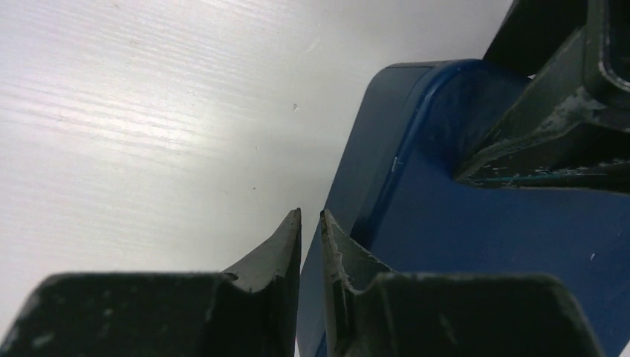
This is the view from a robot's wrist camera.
farther of pixel (288,279) and pixel (550,288): Pixel (288,279).
